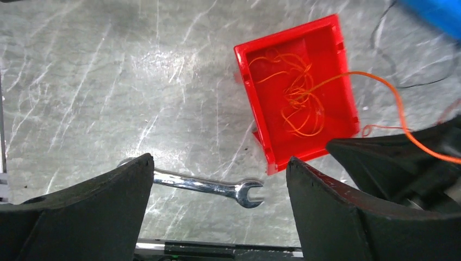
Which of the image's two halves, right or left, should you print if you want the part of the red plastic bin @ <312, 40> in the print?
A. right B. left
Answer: A.
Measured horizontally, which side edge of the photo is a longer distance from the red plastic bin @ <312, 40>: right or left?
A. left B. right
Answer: A.
